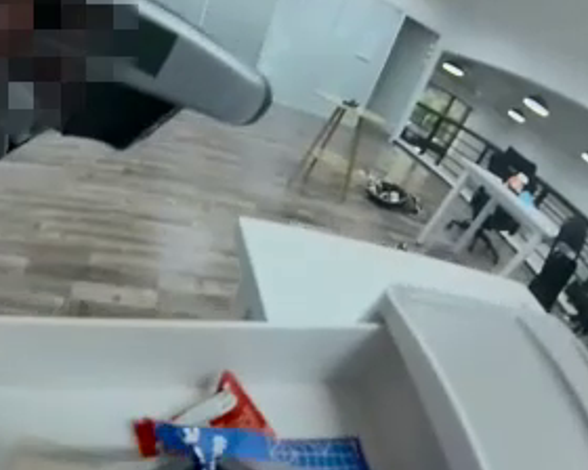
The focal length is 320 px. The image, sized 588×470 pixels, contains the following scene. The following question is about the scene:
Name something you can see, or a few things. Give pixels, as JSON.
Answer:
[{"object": "small red packet", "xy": [240, 410]}]

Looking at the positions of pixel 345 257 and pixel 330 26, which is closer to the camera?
pixel 345 257

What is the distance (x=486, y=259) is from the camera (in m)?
3.180

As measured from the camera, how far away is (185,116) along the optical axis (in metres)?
3.146

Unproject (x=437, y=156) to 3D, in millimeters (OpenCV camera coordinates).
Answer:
(2572, -1431, 5763)

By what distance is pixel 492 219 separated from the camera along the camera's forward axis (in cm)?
295.2

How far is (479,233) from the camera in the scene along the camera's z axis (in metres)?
3.334

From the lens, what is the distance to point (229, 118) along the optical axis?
137mm

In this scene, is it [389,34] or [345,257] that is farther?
[389,34]

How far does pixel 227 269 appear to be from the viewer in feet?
4.803

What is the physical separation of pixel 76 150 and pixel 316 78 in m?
4.462

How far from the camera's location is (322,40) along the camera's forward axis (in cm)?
507.5

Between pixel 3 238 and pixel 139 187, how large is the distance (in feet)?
2.750

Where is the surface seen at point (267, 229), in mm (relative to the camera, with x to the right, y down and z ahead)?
(-27, -6, 338)

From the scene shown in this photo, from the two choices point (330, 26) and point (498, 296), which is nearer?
point (498, 296)

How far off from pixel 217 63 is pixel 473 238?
3751 millimetres

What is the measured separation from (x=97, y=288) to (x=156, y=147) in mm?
1537

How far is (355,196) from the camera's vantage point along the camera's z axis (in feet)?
9.742
